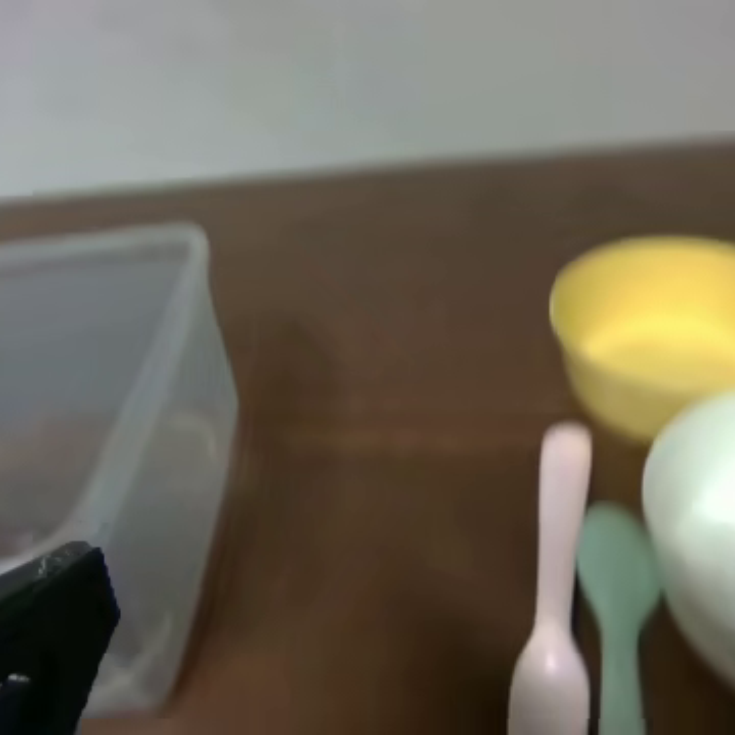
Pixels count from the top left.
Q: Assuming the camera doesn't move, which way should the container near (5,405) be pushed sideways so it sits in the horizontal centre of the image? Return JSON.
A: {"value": "right"}
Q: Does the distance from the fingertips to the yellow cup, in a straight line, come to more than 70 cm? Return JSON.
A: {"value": false}
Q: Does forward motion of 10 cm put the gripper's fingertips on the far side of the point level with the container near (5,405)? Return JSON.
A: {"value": false}
